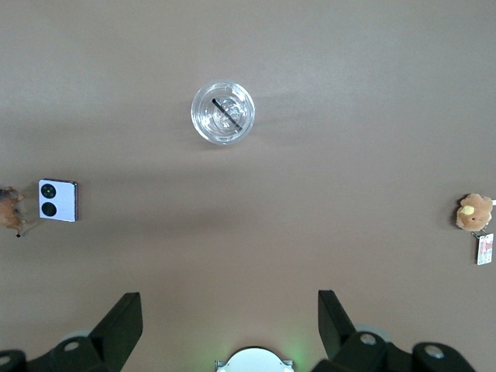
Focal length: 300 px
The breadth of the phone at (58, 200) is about eight centimetres.
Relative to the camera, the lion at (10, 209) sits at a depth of sixty-one centimetres.
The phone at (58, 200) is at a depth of sixty-three centimetres.
